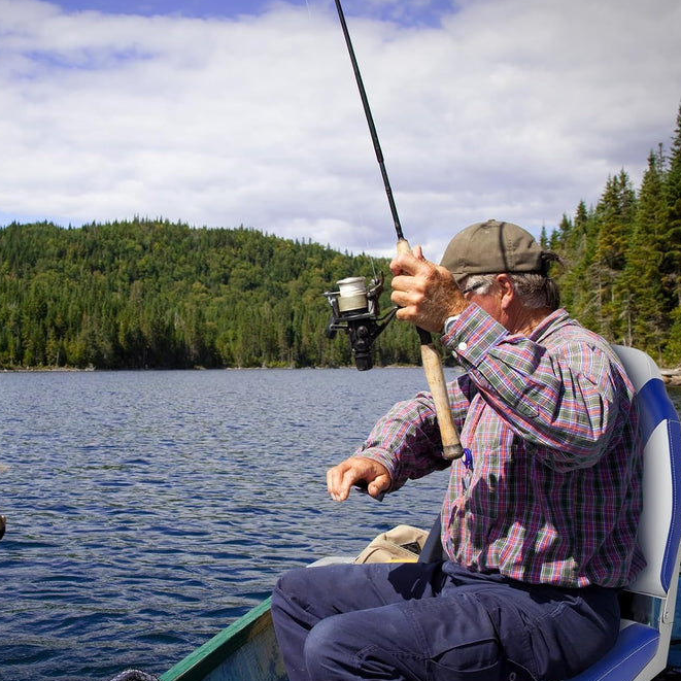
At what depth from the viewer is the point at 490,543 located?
2.99 metres

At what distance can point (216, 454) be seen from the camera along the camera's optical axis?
24.3 m

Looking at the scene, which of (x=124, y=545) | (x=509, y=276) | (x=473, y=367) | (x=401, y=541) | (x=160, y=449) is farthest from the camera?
(x=160, y=449)

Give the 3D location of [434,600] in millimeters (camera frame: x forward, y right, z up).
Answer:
(2852, 336, -930)

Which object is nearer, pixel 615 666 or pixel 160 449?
pixel 615 666

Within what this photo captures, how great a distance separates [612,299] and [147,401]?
43.2 m

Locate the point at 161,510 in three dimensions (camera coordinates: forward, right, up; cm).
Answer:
(1562, -350, -332)

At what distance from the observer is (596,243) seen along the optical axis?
3077 inches

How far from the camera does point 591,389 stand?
8.40 feet

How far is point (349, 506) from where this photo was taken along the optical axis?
1598 centimetres

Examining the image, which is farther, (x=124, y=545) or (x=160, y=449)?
(x=160, y=449)

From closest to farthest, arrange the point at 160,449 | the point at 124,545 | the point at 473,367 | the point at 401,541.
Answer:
the point at 473,367, the point at 401,541, the point at 124,545, the point at 160,449

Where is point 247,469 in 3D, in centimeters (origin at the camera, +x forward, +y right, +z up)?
(2140, -248, -345)

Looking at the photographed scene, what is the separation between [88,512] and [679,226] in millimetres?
60002

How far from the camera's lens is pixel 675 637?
4.05 m

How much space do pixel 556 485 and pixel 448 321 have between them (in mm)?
728

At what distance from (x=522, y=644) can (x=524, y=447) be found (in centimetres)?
68

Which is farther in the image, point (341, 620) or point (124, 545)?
point (124, 545)

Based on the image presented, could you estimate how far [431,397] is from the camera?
12.0 feet

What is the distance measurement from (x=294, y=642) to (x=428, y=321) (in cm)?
149

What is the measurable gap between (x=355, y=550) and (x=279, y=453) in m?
11.9

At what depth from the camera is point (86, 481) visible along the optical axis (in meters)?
18.9

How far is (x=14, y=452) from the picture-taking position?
24073 millimetres
